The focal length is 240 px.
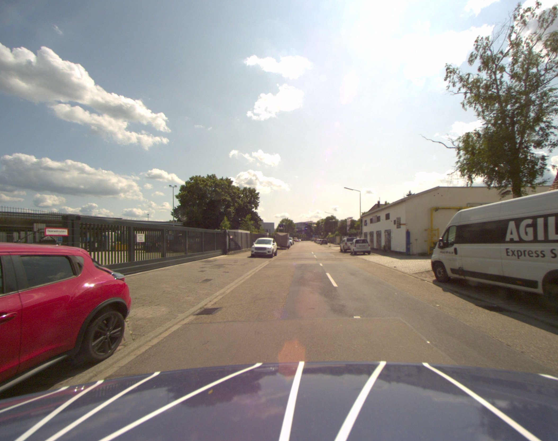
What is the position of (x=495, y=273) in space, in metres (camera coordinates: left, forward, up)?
(-5.36, 5.37, -1.30)

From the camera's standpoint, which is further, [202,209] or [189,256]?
[202,209]

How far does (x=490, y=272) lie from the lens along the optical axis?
5.52m

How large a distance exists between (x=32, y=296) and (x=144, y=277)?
778 cm

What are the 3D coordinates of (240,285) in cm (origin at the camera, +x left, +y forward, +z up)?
(143, 924, -251)

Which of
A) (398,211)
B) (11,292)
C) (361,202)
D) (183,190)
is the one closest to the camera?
(11,292)

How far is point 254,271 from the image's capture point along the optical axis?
503 inches

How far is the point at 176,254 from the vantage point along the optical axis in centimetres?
1356

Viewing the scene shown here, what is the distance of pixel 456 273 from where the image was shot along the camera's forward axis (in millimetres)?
6878

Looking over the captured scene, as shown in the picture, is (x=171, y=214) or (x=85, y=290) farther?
(x=171, y=214)

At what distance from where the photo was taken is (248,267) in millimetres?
13719

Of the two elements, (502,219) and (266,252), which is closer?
(502,219)

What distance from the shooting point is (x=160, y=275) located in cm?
1071

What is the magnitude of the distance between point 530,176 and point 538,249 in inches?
303

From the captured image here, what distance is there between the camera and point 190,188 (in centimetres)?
4161

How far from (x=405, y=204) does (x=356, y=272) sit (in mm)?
11292

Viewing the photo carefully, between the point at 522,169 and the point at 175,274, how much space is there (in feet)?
48.6

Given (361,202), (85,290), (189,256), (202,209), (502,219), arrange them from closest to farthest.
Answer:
1. (85,290)
2. (502,219)
3. (189,256)
4. (361,202)
5. (202,209)

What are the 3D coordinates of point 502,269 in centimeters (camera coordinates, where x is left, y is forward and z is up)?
(-534, 518, -116)

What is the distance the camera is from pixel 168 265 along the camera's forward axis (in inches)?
499

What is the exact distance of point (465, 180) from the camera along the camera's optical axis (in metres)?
12.4

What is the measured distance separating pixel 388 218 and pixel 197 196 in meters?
30.3

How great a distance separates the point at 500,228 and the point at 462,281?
2037 millimetres
